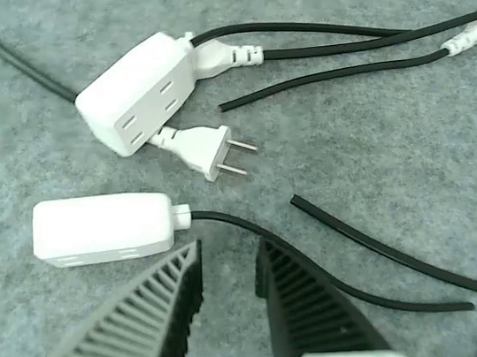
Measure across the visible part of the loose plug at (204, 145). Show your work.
Actual size ≈ 2.2 cm
Edge pixels: (190, 168), (216, 128)
Apparent size = √((216 − 190)² + (168 − 128)²) = 48 px
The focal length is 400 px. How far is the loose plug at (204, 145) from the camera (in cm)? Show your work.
Depth = focal length × actual size ÷ apparent size = 400 × 2.2 ÷ 48 = 18.3 cm
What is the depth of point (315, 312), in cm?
10.0
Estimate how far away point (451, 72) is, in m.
0.221
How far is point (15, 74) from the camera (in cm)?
20.0
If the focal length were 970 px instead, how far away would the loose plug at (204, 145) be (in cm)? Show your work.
Depth = focal length × actual size ÷ apparent size = 970 × 2.2 ÷ 48 = 44.5 cm
